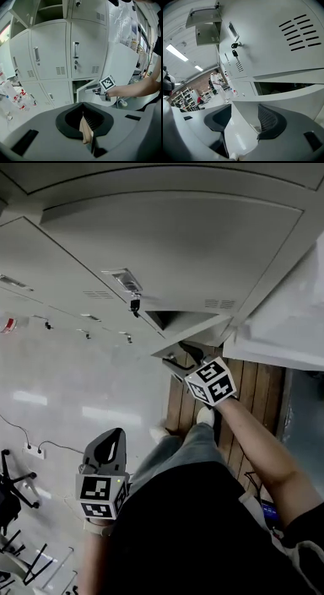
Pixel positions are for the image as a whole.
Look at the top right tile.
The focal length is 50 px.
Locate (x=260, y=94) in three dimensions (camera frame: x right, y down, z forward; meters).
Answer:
(0.098, 0.080, 0.255)

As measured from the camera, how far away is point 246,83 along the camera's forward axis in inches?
12.13

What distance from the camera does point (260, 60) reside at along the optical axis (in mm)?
137

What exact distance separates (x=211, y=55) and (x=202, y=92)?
11.583ft

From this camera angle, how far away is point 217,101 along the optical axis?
8.511 feet

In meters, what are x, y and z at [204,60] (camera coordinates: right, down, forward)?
(-2.802, -1.411, 2.718)

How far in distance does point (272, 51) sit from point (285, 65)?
0.046 m

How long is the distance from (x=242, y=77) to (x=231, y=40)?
24.3cm

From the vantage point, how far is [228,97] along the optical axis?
101.59 inches

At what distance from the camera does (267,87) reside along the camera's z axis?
300 mm

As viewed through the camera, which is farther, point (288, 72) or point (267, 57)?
point (267, 57)

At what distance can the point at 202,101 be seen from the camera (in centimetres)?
284.6

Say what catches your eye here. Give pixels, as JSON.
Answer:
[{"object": "door panel", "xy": [286, 94]}, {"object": "higher door", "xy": [206, 32]}]

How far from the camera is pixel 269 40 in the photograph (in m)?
0.084

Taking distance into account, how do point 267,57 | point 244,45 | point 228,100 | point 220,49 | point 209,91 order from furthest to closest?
point 209,91, point 228,100, point 220,49, point 244,45, point 267,57

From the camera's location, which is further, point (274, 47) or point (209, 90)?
point (209, 90)

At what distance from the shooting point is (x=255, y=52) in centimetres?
13.5

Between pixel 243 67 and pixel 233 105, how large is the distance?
70.67 inches
